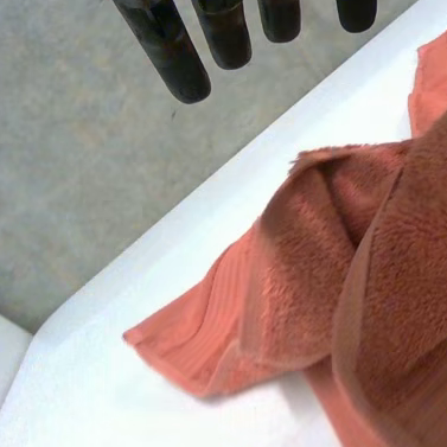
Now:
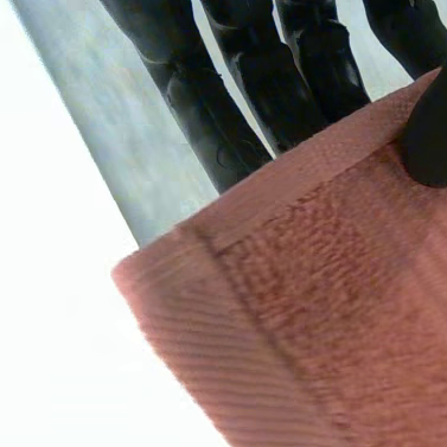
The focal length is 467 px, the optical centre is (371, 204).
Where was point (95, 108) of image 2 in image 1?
out of view
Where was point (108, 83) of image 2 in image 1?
out of view
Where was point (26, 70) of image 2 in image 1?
out of view
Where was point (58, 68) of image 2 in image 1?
out of view
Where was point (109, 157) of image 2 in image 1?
out of view
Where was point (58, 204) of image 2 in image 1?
out of view
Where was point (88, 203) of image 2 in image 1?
out of view
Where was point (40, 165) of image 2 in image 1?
out of view
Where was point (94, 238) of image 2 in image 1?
out of view
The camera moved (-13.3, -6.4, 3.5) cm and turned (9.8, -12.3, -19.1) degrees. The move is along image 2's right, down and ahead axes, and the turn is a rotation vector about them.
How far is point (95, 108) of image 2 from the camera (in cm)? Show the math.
Same point in image 1: out of view, so can't triangulate
Depth: about 61.7 cm
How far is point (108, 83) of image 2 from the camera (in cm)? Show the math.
Same point in image 1: out of view, so can't triangulate
Depth: about 61.3 cm
